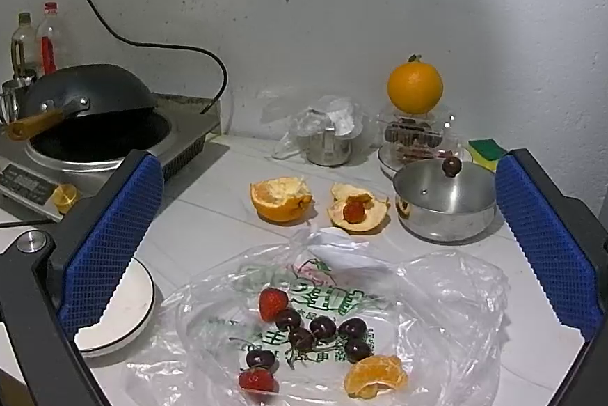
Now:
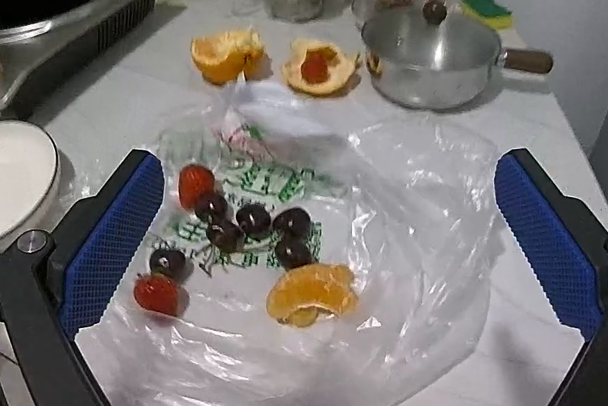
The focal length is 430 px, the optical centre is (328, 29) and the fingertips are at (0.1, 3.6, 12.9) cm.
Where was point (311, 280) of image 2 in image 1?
[377, 365]
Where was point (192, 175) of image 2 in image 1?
[272, 297]
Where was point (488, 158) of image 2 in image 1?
[497, 276]
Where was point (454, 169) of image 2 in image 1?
[474, 287]
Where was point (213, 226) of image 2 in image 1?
[294, 334]
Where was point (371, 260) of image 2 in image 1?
[413, 351]
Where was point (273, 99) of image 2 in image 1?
[338, 242]
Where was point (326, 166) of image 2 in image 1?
[375, 288]
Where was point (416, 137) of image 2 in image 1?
[445, 267]
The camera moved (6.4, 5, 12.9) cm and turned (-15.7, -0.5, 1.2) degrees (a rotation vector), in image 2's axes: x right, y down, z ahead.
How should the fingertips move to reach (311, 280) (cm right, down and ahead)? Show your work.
Match in image 1: (377, 365)
Lens distortion: too large to triangulate
Depth ≈ 24.4 cm
Right of the camera ≈ -1.1 cm
Down from the camera ≈ 16.3 cm
Offset = (right, down, depth) − fingertips = (-1.1, 16.3, 24.4) − (0.1, 3.6, 12.9) = (-1.2, 12.7, 11.5) cm
If I closed now, would that point be between the fingertips? no
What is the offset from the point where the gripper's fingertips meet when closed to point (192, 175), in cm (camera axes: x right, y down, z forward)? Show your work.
Match in image 1: (272, 297)
Lens distortion: significant, but it mostly cancels in the depth
Corrected for the turn = (272, 297) rotated by (15.7, 0.5, -1.2) degrees = (286, 155)
Shift in x = 286 − 192 = 94 px
Pixels from centre = 286 − 328 = -42 px
Depth = (focal length × move right − pixels from centre × move ahead) ÷ shift = (430 × 6.4 − (-42) × 12.9) ÷ 94 = (2752 − (-541.8)) ÷ 94 = 3293.8 ÷ 94 = 35.0 cm
Right of the camera ≈ -12.0 cm
Down from the camera ≈ 12.9 cm
Offset = (right, down, depth) − fingertips = (-12.0, 12.9, 35.0) − (0.1, 3.6, 12.9) = (-12.1, 9.3, 22.1) cm
If I closed now, would that point be between the fingertips? no
